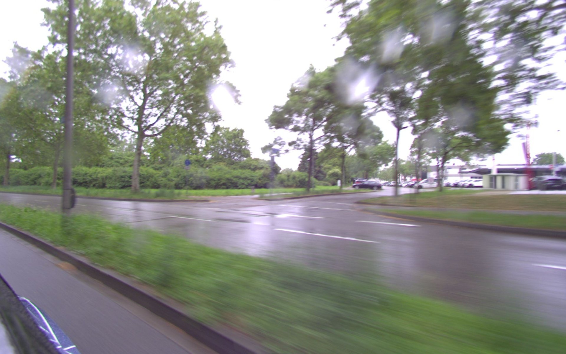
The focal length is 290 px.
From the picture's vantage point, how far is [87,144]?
3196 cm

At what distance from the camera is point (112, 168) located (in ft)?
161

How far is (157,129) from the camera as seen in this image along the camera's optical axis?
92.1 feet

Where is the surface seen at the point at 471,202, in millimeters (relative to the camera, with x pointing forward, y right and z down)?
(14462, 9469, 1259)

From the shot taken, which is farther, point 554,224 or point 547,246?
point 554,224

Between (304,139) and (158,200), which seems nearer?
(158,200)

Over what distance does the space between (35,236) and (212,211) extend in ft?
24.0

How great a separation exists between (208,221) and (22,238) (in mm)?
5076

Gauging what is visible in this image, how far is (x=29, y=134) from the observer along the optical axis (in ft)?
99.3

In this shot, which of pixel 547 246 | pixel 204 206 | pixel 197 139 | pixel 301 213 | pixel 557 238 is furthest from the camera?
pixel 197 139

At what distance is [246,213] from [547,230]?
9.77m

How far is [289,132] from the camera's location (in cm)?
2801

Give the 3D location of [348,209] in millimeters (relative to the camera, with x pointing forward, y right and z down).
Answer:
(14691, 3460, 1594)

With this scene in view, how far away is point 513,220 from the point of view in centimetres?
835

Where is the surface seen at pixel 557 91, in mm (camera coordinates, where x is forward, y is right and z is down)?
(12001, 11378, -3360)

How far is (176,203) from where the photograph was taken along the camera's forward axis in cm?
1883

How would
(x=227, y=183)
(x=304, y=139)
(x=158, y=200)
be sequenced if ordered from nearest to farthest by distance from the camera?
(x=158, y=200), (x=304, y=139), (x=227, y=183)

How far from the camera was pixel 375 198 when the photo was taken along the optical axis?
787 inches

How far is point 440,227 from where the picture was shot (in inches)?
338

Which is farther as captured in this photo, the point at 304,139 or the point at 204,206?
the point at 304,139

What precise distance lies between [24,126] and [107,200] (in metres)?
20.8

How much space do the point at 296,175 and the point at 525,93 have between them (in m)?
32.5

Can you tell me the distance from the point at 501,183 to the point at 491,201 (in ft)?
76.8
